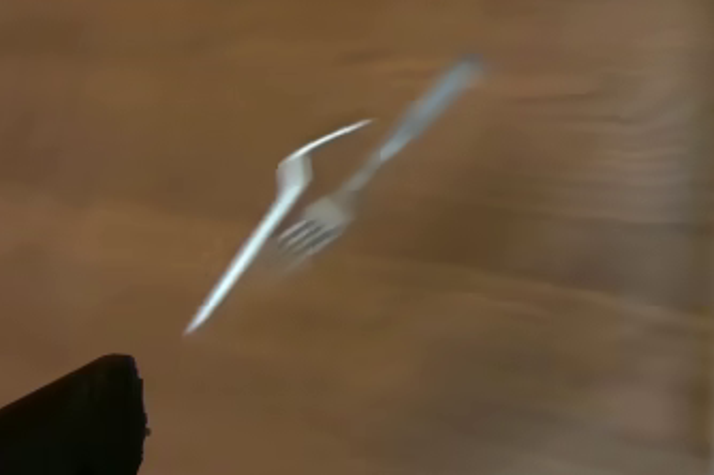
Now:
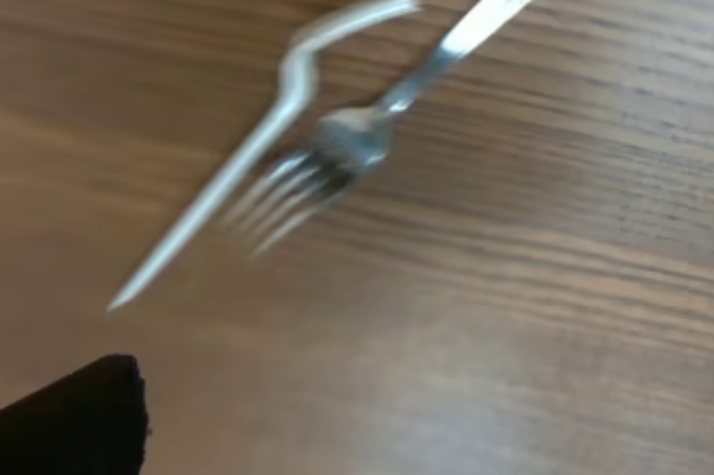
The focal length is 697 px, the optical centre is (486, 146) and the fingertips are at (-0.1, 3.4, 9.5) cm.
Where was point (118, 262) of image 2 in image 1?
[193, 298]
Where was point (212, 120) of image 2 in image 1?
[251, 205]
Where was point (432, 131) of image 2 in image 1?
[377, 205]
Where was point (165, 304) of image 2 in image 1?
[220, 327]
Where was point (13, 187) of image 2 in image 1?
[140, 252]
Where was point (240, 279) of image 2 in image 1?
[264, 307]
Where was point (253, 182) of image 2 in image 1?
[272, 243]
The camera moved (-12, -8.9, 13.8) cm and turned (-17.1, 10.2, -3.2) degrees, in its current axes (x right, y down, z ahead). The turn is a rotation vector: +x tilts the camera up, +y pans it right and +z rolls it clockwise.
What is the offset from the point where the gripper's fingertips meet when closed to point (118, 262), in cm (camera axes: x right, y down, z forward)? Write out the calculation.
In image 1: (193, 298)
Lens distortion: small
With the camera's turn undone = (193, 298) rotated by (17.1, -10.2, 3.2) degrees = (37, 70)
Disparity in y = 70 - 262 = -192 px
Pixels from centre = 70 - 146 = -76 px
Depth = (focal length * move down - pixels from centre * move ahead) / disparity = (697 * (-8.9) - (-76) * 13.8) / (-192) = (-6203.3 - (-1048.8)) / (-192) = -5154.5 / (-192) = 26.8 cm
Right of the camera ~ -14.3 cm
Down from the camera ~ 4.5 cm
Offset = (right, down, depth) - fingertips = (-14.3, 4.5, 26.8) - (-0.1, 3.4, 9.5) = (-14.2, 1.1, 17.3) cm
Between the fingers? no
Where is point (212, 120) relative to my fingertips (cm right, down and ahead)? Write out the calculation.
In image 1: (251, 205)
Lens distortion: small
With the camera's turn undone = (251, 205) rotated by (17.1, -10.2, 3.2) degrees = (97, -28)
Disparity in y = -28 - 120 = -148 px
Pixels from centre = -28 - 146 = -174 px
Depth = (focal length * move down - pixels from centre * move ahead) / disparity = (697 * (-8.9) - (-174) * 13.8) / (-148) = (-6203.3 - (-2401.2)) / (-148) = -3802.1 / (-148) = 25.7 cm
Right of the camera = (x - centre x) * depth / focal length = (212 - 486) * 25.7 / 697 = -10.1 cm
Down from the camera = (y - centre y) * depth / focal length = (120 - 146) * 25.7 / 697 = -1.0 cm
Offset = (right, down, depth) - fingertips = (-10.1, -1.0, 25.7) - (-0.1, 3.4, 9.5) = (-10.0, -4.4, 16.2) cm
Between the fingers? no
